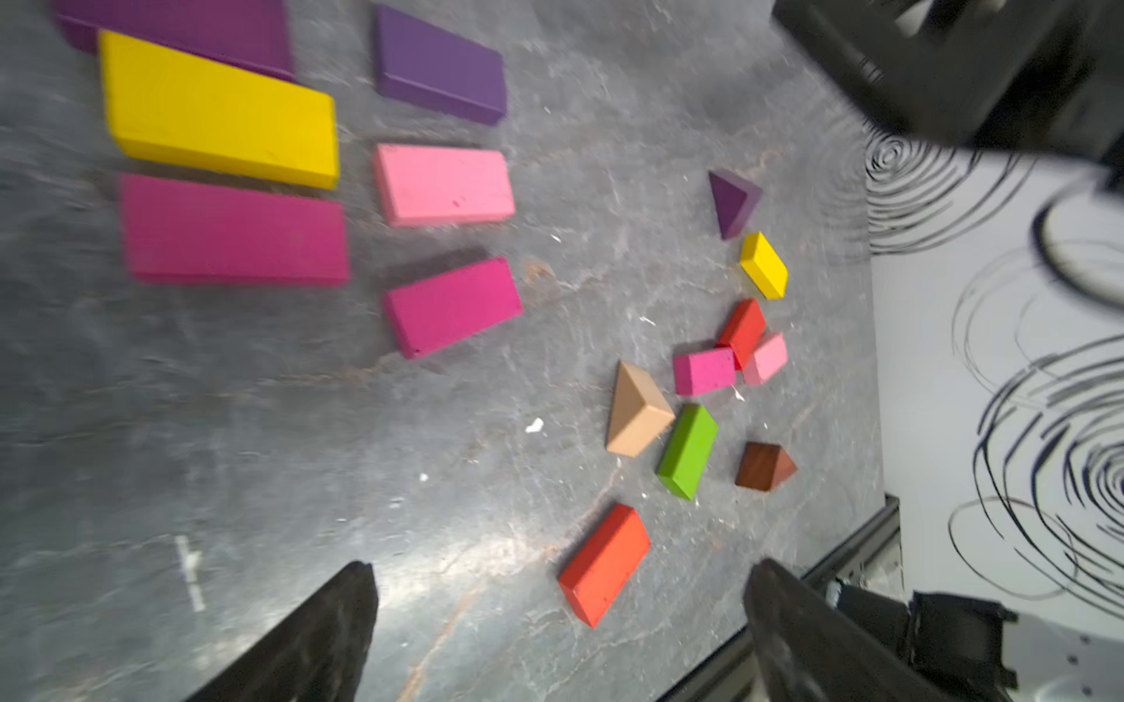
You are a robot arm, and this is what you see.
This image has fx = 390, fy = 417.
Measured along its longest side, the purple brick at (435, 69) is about 6.1 cm.
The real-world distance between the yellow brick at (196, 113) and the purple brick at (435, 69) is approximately 9.3 cm.
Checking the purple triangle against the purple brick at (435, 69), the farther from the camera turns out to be the purple triangle.
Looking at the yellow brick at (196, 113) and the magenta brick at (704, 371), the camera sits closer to the yellow brick.
